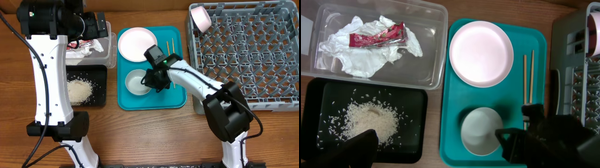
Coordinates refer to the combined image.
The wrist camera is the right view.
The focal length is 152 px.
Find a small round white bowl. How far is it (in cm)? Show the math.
Location: (481, 130)
Edge pixels: (482, 107), (482, 155)
Apparent span = 155 - 107 = 48 px
True span ~ 12.6 cm
Distance = focal length * true span / apparent span = 152 * 12.6 / 48 = 39.9 cm
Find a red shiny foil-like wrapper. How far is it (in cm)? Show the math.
Location: (378, 36)
Edge pixels: (349, 44), (406, 31)
Apparent span = sqrt((406 - 349)**2 + (44 - 31)**2) = 58 px
True span ~ 13.1 cm
Distance = focal length * true span / apparent span = 152 * 13.1 / 58 = 34.3 cm
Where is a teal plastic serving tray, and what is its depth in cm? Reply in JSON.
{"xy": [455, 93], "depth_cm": 42.8}
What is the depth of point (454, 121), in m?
0.425
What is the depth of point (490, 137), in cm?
42.0
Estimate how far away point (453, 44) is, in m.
0.419
